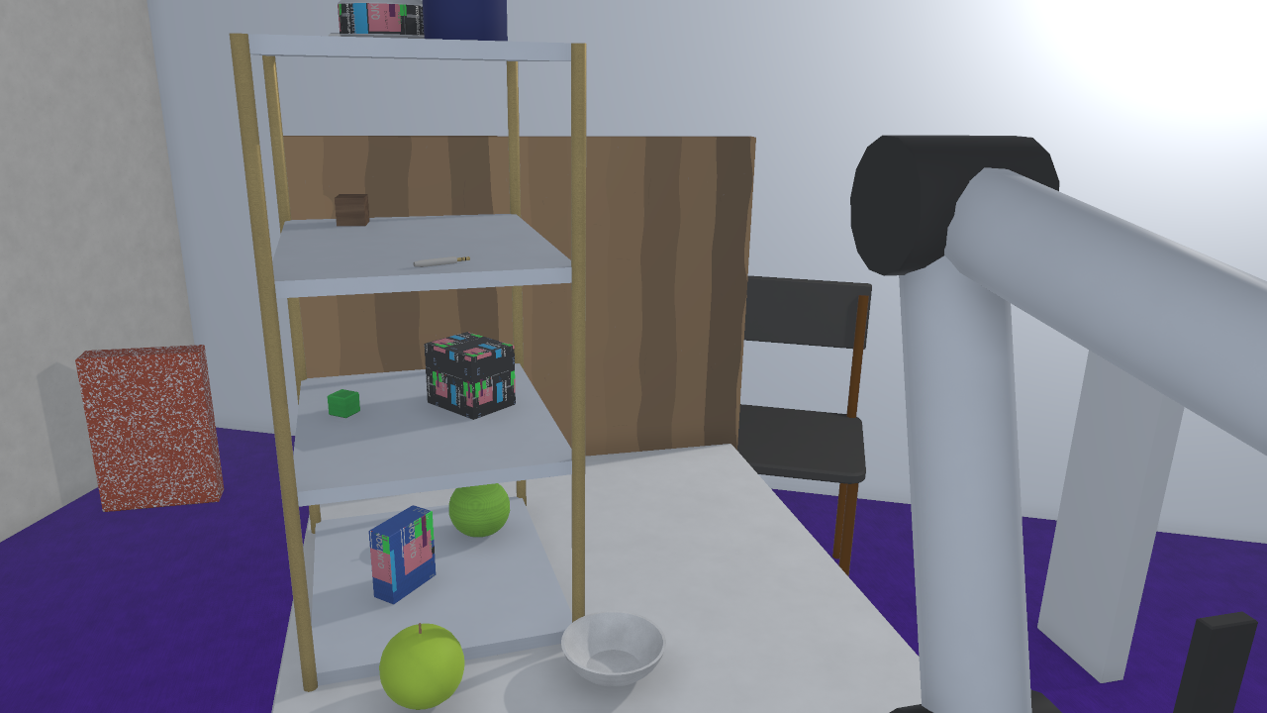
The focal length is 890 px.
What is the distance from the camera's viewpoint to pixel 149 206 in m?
3.19

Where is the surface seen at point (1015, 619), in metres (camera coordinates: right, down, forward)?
(0.245, 0.169, 0.571)

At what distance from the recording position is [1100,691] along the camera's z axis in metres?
2.14

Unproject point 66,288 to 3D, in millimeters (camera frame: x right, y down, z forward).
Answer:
(-1821, -218, 2862)

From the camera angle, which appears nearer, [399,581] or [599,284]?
[399,581]

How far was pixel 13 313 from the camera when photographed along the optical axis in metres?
2.68

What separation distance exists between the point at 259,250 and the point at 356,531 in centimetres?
50.7

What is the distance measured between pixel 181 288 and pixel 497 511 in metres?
2.80

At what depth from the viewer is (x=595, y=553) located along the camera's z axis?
111.7cm

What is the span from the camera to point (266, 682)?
2115 mm

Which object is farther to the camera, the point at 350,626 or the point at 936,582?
the point at 350,626

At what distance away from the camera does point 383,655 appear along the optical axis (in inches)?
32.68

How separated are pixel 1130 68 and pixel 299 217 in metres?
2.38

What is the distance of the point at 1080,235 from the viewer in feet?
1.58

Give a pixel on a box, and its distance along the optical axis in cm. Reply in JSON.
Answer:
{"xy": [402, 554], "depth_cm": 97.4}

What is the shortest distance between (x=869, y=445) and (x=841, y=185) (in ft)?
2.89

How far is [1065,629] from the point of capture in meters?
2.27

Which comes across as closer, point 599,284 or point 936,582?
point 936,582
